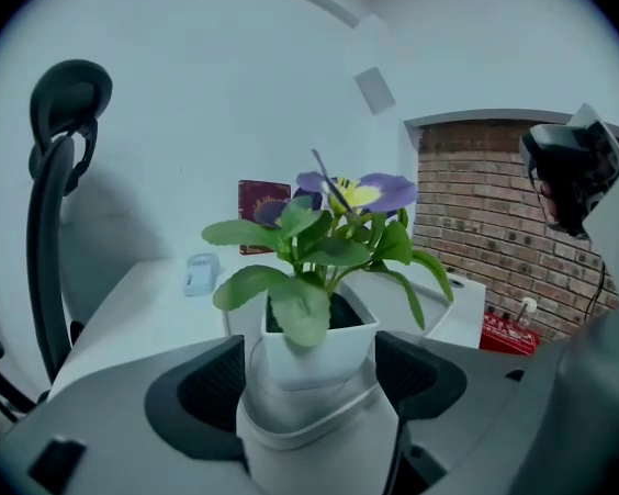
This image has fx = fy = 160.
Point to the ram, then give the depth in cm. I don't see any ram in this image.
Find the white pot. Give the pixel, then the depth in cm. [315, 356], 8 centimetres
